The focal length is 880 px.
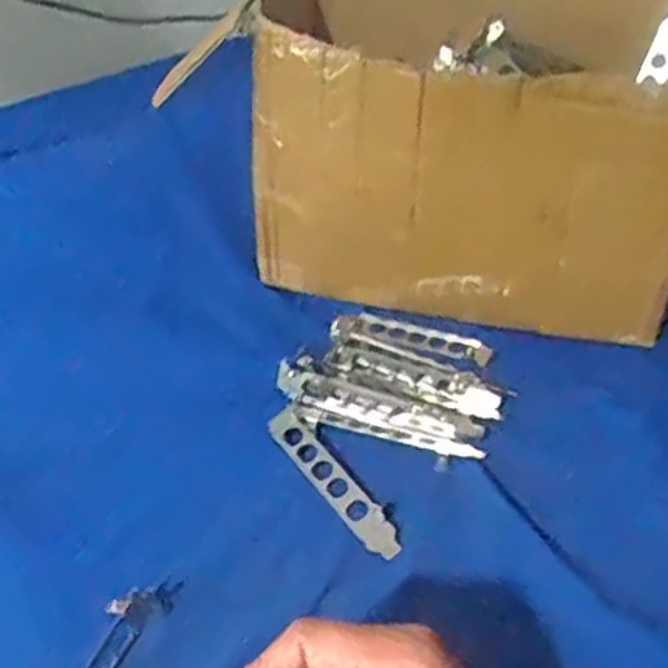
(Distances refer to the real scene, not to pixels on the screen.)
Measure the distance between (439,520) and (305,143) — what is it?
0.256 meters

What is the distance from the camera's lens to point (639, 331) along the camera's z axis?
0.613 metres

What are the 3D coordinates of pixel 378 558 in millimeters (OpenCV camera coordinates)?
(25, 125, 482)

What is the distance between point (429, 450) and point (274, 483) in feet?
0.314

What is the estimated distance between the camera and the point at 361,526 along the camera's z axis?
491mm

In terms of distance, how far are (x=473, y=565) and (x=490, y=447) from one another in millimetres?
91

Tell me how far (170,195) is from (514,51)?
0.272 metres

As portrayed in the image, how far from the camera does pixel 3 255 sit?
67.6cm

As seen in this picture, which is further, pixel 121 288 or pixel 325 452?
pixel 121 288

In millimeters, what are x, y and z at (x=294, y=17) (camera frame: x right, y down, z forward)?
(-32, -254, 721)

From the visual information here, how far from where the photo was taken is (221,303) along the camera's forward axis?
63.0cm

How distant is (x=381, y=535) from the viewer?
484mm

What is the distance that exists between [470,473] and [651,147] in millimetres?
215

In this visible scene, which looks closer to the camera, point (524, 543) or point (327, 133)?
point (524, 543)

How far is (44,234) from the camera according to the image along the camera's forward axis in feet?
2.233

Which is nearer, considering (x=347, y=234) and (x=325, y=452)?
(x=325, y=452)

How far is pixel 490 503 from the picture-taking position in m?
0.496

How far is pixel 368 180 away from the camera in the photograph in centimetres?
57.5

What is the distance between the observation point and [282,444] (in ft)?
1.763

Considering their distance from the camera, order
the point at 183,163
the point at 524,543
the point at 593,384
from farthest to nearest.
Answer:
the point at 183,163 → the point at 593,384 → the point at 524,543

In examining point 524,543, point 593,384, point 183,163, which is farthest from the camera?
point 183,163

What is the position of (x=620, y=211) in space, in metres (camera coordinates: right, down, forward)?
(0.175, -0.075, 0.536)

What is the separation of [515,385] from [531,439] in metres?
0.046
